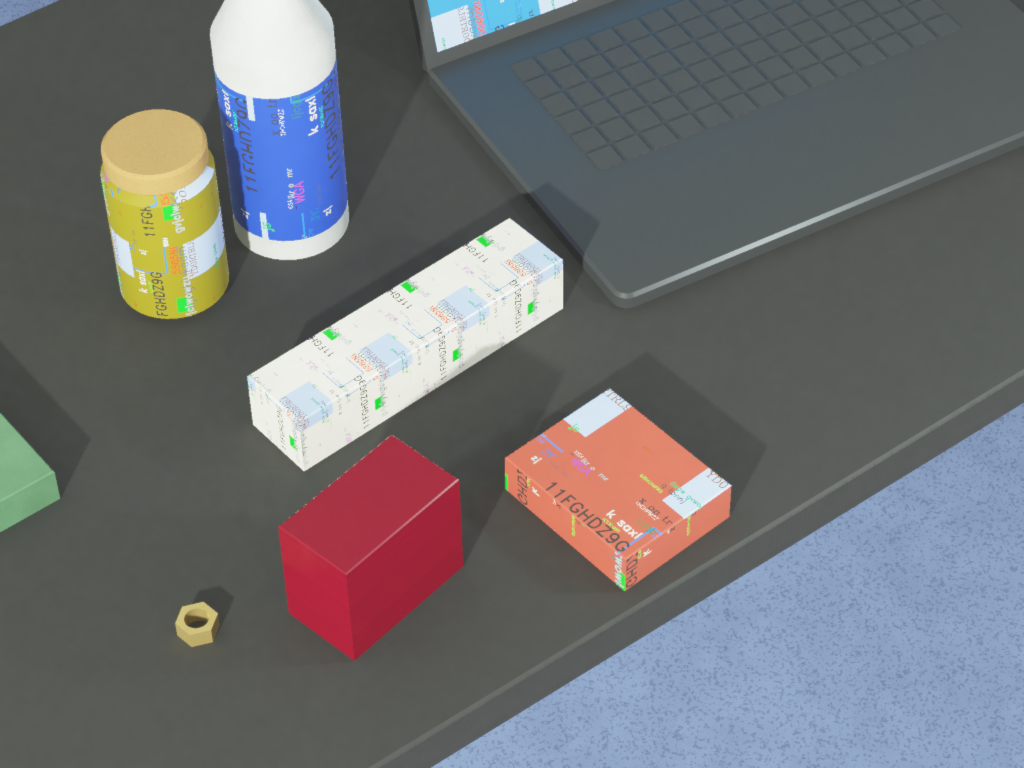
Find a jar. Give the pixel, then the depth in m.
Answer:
[164, 214], 1.456 m

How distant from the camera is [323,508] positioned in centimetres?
133.1

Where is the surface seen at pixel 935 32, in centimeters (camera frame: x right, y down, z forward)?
(26.6, -22.1, 166.8)

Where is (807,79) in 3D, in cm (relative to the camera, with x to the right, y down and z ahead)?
(18.2, -18.8, 163.8)

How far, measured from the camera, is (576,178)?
5.187 feet

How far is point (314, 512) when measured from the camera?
4.360 ft

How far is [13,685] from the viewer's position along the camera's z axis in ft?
4.415

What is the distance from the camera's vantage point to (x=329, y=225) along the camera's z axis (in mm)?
1549

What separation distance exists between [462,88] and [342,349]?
0.259 metres

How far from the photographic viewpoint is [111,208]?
1.469 m

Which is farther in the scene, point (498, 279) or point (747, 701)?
point (747, 701)

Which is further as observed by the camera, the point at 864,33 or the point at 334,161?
the point at 864,33

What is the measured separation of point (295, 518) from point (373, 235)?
288 mm

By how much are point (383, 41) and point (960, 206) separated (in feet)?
1.255

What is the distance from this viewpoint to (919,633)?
2488 millimetres

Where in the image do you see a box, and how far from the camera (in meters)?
[405, 343], 1.450 meters

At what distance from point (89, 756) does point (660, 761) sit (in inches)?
44.96

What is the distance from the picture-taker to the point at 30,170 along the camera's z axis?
1.612 meters

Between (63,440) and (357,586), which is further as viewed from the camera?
(63,440)
